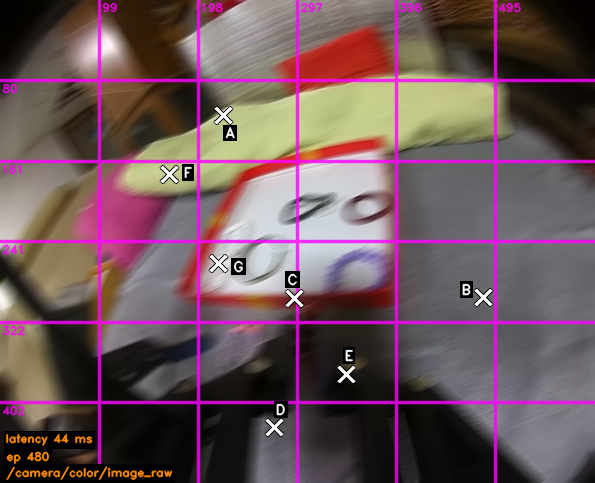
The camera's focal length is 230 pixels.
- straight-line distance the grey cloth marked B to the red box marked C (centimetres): 17
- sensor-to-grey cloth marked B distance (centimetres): 15
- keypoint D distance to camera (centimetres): 15
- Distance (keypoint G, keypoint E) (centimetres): 28
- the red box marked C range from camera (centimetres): 20
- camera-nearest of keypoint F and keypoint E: keypoint E
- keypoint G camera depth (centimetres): 32
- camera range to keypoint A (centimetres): 60
